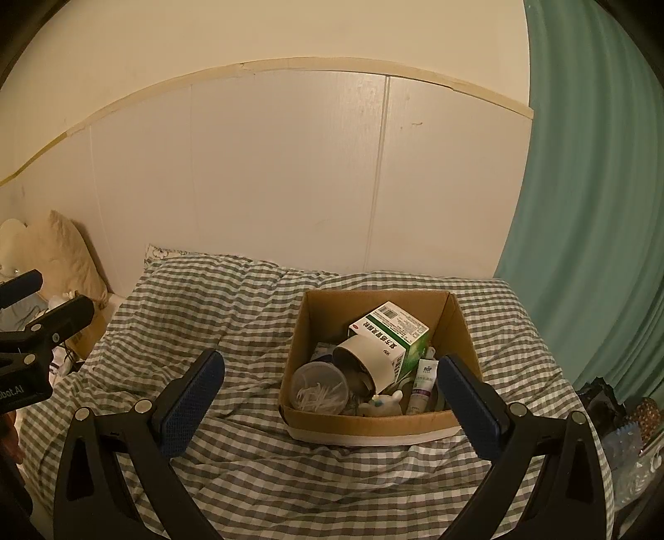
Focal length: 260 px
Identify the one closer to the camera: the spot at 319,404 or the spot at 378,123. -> Should be the spot at 319,404.
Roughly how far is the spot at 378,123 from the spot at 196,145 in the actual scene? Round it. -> Around 0.37m.
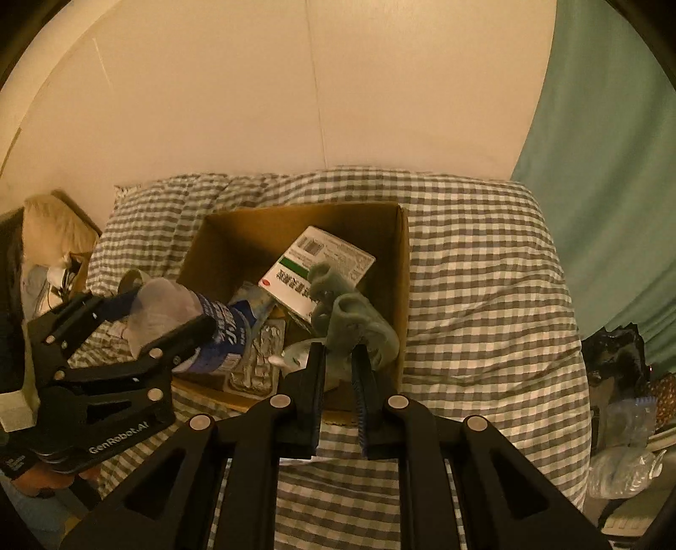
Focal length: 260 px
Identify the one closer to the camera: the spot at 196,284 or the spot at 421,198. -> Should be the spot at 196,284.
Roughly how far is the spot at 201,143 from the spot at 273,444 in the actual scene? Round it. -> Around 0.48m.
